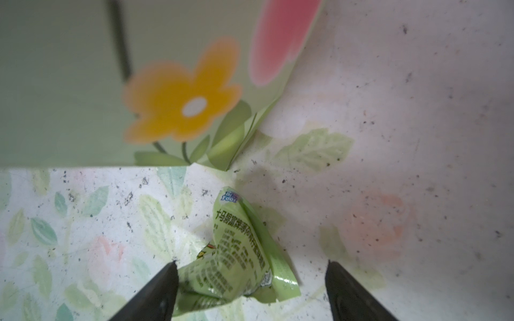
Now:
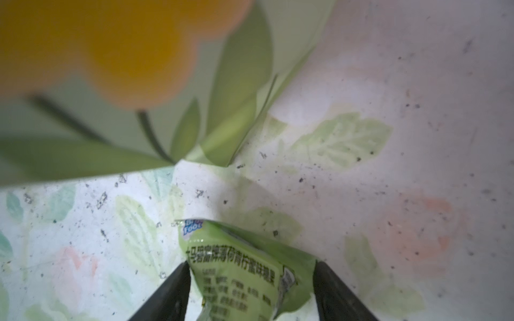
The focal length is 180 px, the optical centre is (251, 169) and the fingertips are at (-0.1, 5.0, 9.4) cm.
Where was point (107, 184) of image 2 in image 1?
[133, 186]
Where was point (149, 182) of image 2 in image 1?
[166, 184]
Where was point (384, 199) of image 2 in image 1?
[349, 196]
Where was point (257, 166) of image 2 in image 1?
[249, 170]
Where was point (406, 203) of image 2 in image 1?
[367, 199]
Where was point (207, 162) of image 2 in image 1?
[211, 166]
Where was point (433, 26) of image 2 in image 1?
[382, 63]
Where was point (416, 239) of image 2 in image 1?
[376, 228]
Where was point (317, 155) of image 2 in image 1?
[295, 161]
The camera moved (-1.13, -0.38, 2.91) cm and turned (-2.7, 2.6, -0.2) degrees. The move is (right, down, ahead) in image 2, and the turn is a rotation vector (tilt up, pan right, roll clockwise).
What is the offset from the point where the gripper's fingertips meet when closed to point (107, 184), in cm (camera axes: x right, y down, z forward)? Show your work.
Same point in image 1: (133, 186)
Lens distortion: small
Without the rotation = (133, 186) rotated by (2.7, -2.6, 0.2) degrees = (121, 177)
Shift in x = 121 − 107 = 14 px
Pixels from centre = 121 − 251 = -130 px
Depth = (focal length × move right − pixels from centre × move ahead) / shift = (180 × (-1.13) − (-130) × 2.91) / 14 = (-203.4 − (-378.3)) / 14 = 174.9 / 14 = 12.5 cm
Right of the camera = (x − centre x) × depth / focal length = (107 − 251) × 12.5 / 180 = -10.0 cm
Down from the camera = (y − centre y) × depth / focal length = (184 − 169) × 12.5 / 180 = 1.0 cm
From the fingertips = (right, down, depth) − fingertips = (-10.0, 1.0, 12.5) − (-0.1, 5.0, 9.4) = (-9.9, -4.0, 3.1) cm
Would the fingertips close on that exact spot? no
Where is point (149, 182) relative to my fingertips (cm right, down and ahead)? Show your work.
Same point in image 1: (166, 184)
Lens distortion: small
Without the rotation = (166, 184) rotated by (2.7, -2.6, 0.2) degrees = (156, 175)
Shift in x = 156 − 149 = 7 px, too small to triangulate
Depth by eye ≈ 11.8 cm
Right of the camera = (x − centre x) × depth / focal length = (149 − 251) × 11.8 / 180 = -6.7 cm
Down from the camera = (y − centre y) × depth / focal length = (182 − 169) × 11.8 / 180 = 0.9 cm
From the fingertips = (right, down, depth) − fingertips = (-6.7, 0.9, 11.8) − (-0.1, 5.0, 9.4) = (-6.6, -4.1, 2.4) cm
Would the fingertips close on that exact spot? no
